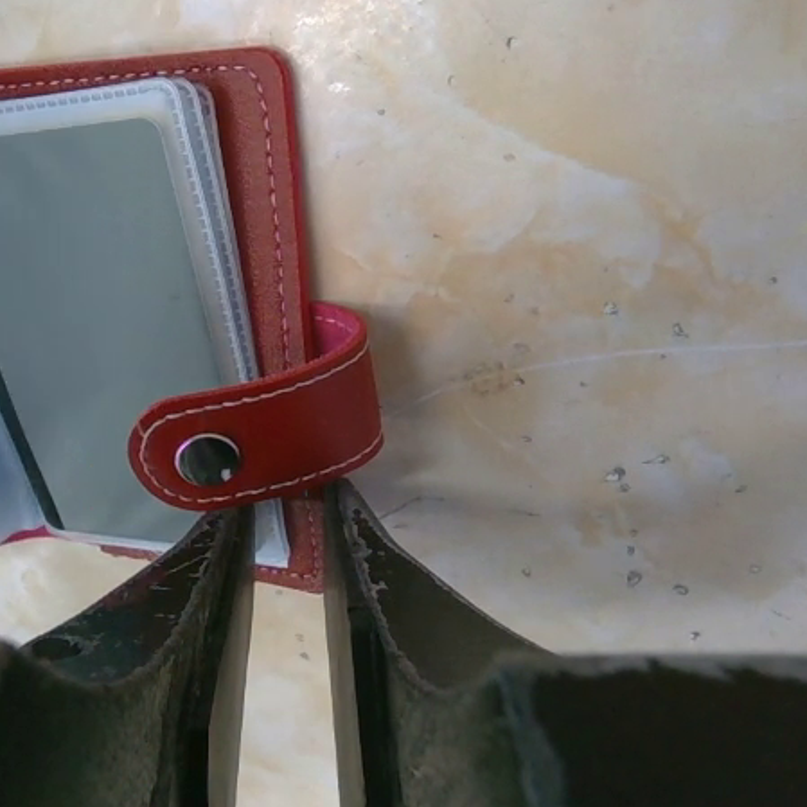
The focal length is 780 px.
Operator: Distance, please: fingertips to the grey card seen at (47, 205). Use centimetres.
Robot: 6.8
